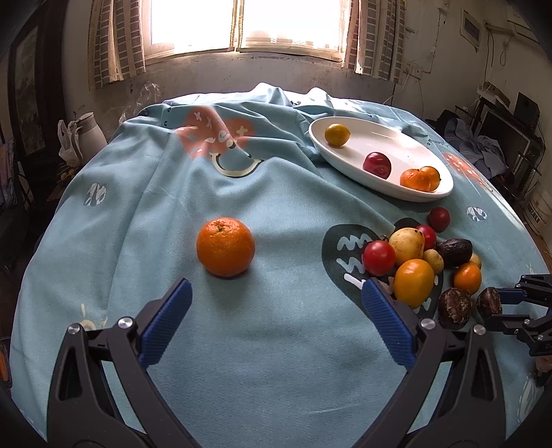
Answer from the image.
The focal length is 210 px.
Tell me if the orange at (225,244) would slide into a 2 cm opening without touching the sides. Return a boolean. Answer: False
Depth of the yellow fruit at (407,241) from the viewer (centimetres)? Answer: ~16.2 cm
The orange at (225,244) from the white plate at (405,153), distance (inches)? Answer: ~15.4 in
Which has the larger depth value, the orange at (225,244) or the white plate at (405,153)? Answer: The white plate
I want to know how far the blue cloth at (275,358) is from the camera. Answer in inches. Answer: ~4.6 in
